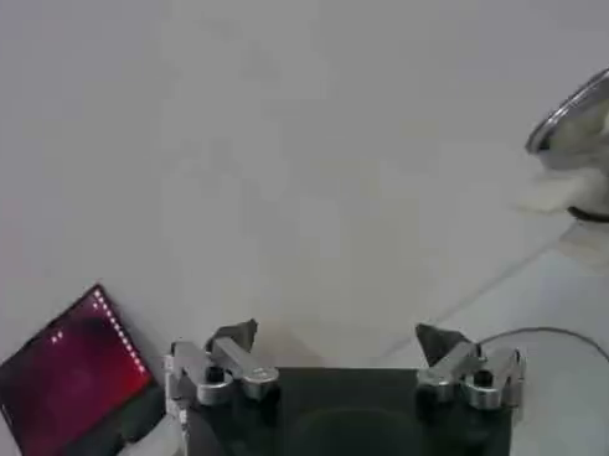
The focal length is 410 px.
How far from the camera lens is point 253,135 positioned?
0.72m

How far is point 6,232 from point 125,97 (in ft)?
1.33

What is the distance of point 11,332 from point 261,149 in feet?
2.35

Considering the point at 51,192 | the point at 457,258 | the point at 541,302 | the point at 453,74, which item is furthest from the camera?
the point at 51,192

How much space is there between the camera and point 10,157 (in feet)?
2.71

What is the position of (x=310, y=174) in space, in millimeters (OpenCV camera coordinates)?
(11, -94, 715)

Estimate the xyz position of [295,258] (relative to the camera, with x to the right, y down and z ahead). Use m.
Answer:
(-0.015, 0.056, 0.759)

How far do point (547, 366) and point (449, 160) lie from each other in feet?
1.12

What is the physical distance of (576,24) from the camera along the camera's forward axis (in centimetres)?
58.4

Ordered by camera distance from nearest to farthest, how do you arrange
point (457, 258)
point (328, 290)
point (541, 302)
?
point (541, 302) → point (457, 258) → point (328, 290)

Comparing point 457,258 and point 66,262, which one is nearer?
point 457,258

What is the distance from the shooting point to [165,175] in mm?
771

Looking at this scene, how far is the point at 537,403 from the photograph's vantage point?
422mm

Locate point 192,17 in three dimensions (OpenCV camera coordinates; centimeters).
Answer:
(-18.7, -35.4, 69.1)

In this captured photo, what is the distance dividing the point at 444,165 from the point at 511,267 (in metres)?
0.21

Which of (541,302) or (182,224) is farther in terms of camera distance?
(182,224)

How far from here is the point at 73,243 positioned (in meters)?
0.85

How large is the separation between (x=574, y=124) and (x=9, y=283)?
3.500ft

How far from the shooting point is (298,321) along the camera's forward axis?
0.79 meters

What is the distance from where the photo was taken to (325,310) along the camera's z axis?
77.5 centimetres

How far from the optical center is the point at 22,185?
836 millimetres

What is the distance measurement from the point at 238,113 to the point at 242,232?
214 mm

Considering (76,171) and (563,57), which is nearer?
(563,57)
